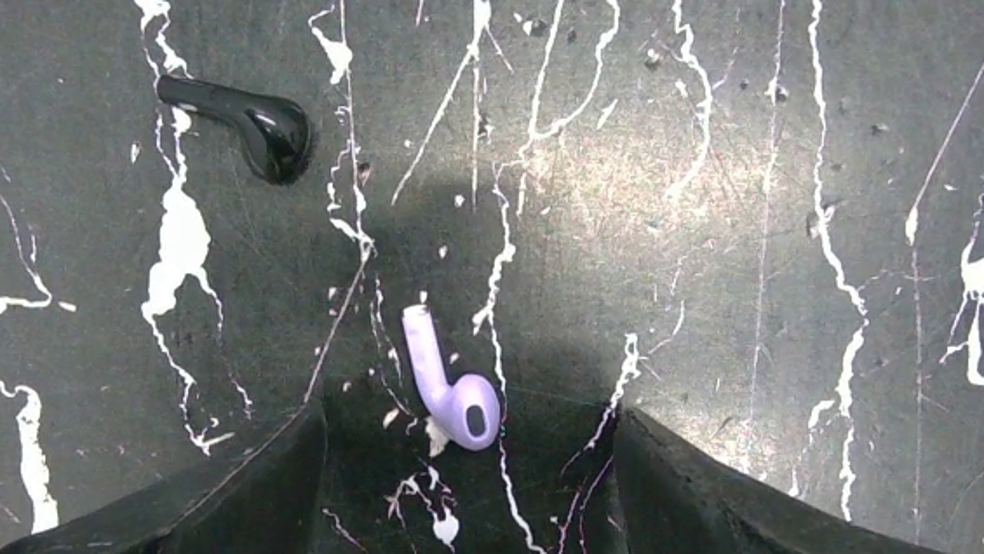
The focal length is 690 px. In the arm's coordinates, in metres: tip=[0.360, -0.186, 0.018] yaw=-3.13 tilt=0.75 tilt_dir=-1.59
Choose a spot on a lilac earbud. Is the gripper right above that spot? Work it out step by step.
Lilac earbud: pixel (462, 406)
Where the gripper would land: (466, 418)
Gap right in the picture ≈ -0.001 m
Gap up in the picture ≈ 0.006 m
Picture right, in the arm's axes = (cos(yaw), sin(yaw)) = (cos(-3.13), sin(-3.13)) = (-1.000, -0.012)
Picture up, in the arm's axes = (-sin(yaw), cos(yaw)) = (0.012, -1.000)
Move = gap right × picture right + gap up × picture up = -0.001 × (-1.000, -0.012) + 0.006 × (0.012, -1.000) = (0.001, -0.006) m
Goal = tip + move = (0.360, -0.186) + (0.001, -0.006) = (0.361, -0.192) m
Distance to move = √(0.001² + (-0.006)²) = 0.006 m
Lined up (within 0.02 m)? 0.006 < 0.02, so yes
